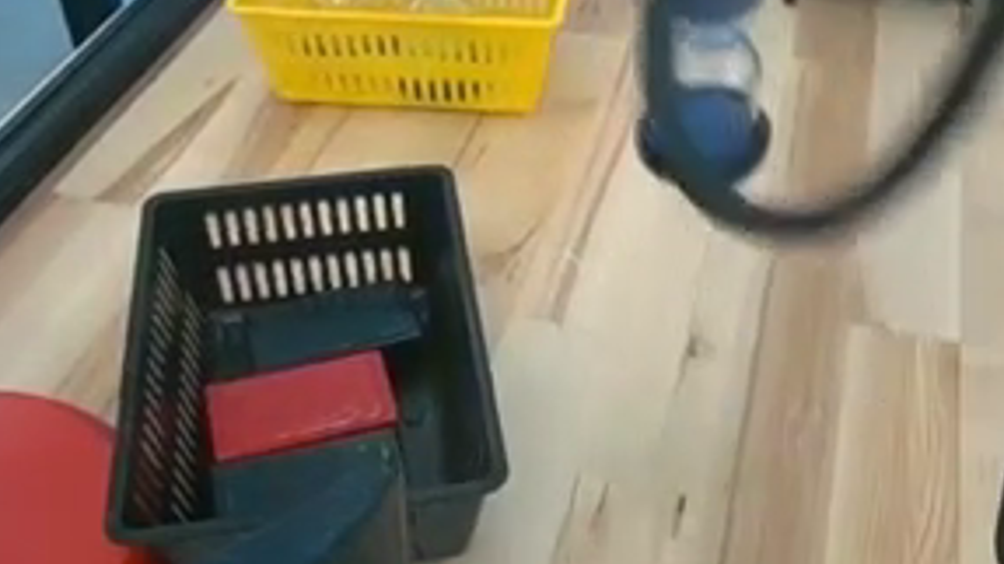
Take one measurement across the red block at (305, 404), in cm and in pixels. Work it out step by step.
Physical size ~ 6.1 cm
Edges: (211, 426), (389, 386)
Apparent size = sqrt((389 - 211)**2 + (426 - 386)**2) = 182 px
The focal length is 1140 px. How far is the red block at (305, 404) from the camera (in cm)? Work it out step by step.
Depth = focal length * physical size / apparent size = 1140 * 6.1 / 182 = 38.2 cm
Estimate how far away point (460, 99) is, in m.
0.546
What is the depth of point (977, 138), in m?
0.546
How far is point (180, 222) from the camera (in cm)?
41.7
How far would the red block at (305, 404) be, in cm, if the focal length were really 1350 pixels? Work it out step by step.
Depth = focal length * physical size / apparent size = 1350 * 6.1 / 182 = 45.2 cm
